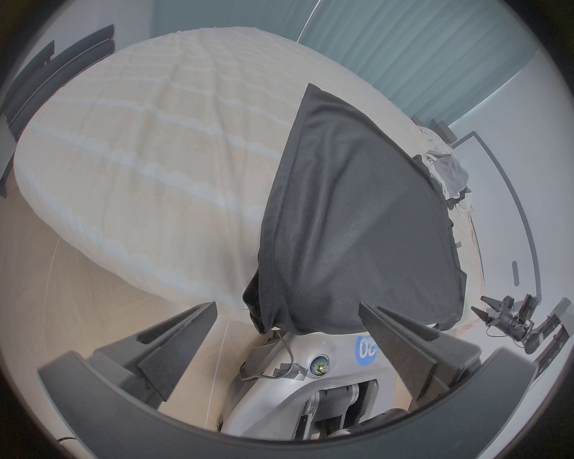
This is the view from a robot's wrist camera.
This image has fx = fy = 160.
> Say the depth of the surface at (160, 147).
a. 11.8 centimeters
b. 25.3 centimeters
a
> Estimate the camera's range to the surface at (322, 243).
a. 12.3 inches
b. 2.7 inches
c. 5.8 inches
c
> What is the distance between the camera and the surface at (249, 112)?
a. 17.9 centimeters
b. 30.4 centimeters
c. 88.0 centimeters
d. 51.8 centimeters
a
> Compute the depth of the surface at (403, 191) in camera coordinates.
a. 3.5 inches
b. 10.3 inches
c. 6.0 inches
b
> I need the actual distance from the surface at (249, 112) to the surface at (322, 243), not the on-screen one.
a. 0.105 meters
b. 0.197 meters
b
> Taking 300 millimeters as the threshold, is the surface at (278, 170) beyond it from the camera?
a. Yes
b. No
b
